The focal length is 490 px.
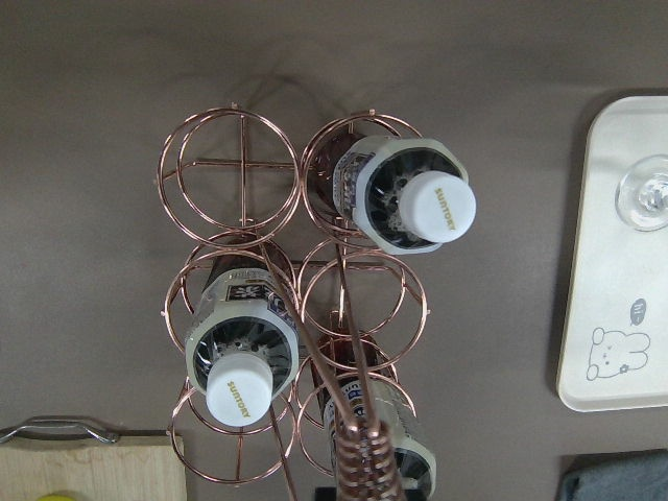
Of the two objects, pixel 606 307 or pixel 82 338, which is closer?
pixel 82 338

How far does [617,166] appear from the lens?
0.428m

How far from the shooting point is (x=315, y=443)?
495 millimetres

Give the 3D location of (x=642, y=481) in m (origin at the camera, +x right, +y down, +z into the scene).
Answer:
(0.336, 0.250, 0.527)

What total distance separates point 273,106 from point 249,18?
2.65 inches

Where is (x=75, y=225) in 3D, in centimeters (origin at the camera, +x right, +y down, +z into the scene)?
(-21.9, -2.3, 41.1)

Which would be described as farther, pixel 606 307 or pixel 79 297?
pixel 606 307

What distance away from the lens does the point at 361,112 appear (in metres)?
0.398

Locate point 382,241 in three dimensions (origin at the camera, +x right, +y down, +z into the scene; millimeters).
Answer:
(26, -6, 265)

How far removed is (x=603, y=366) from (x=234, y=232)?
389mm

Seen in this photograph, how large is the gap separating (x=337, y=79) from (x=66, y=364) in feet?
1.158

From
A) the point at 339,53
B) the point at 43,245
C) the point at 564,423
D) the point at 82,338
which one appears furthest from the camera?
the point at 564,423

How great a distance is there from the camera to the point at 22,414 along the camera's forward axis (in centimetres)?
45.8

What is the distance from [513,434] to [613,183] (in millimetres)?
271

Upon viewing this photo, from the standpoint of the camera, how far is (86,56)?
37.2cm

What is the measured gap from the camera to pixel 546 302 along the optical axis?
18.29 inches

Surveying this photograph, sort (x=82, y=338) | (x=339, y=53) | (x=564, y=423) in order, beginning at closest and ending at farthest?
(x=339, y=53), (x=82, y=338), (x=564, y=423)

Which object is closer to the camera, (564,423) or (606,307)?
(606,307)

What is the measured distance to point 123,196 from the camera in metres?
0.406

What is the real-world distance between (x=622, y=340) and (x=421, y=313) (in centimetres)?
20.9

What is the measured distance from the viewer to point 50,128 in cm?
38.6

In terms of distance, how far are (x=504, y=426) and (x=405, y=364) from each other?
0.434ft

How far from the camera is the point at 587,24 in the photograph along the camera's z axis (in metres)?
0.391
